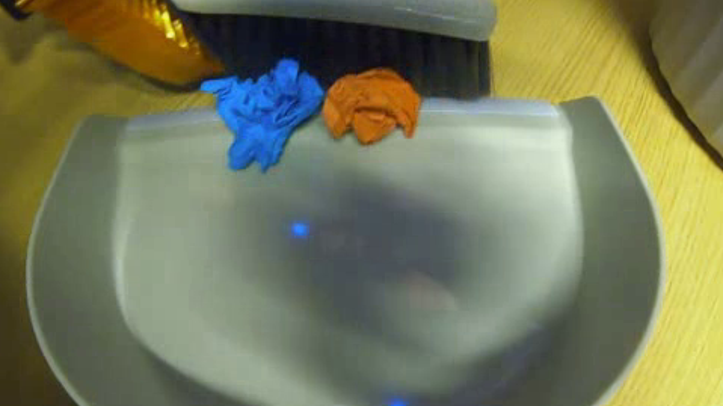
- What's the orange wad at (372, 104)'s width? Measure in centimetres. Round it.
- 4 centimetres
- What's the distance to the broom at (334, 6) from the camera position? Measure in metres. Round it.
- 0.15 metres
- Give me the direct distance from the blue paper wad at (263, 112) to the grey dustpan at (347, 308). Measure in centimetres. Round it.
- 9 centimetres
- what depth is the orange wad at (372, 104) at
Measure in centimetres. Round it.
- 17 centimetres
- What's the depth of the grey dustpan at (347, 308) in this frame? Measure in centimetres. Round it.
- 16 centimetres
